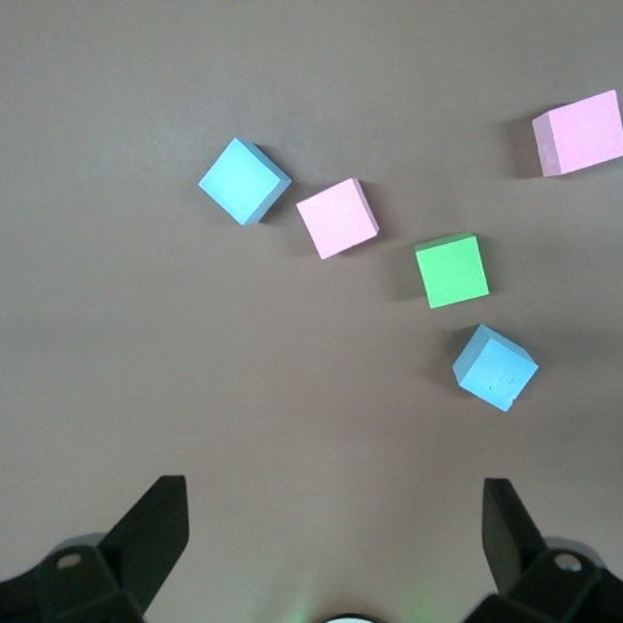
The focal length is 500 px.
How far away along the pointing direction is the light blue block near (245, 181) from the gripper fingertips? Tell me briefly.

It's 34.3 centimetres.

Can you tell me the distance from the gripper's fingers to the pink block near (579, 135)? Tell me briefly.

43.2 centimetres away.

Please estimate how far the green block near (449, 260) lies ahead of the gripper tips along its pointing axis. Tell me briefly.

34.2 centimetres along the approach axis.

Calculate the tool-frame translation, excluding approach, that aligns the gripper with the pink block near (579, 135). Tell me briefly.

The gripper should go 20.8 centimetres right and 20.3 centimetres up.

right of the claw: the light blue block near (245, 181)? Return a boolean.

False

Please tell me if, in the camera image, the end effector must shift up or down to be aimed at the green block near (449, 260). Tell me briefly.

Shift up.

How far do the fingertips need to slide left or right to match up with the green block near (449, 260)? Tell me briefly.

About 9.2 centimetres right.

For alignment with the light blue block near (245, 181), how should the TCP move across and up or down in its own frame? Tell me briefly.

Move the gripper 10.8 centimetres left and 16.6 centimetres up.

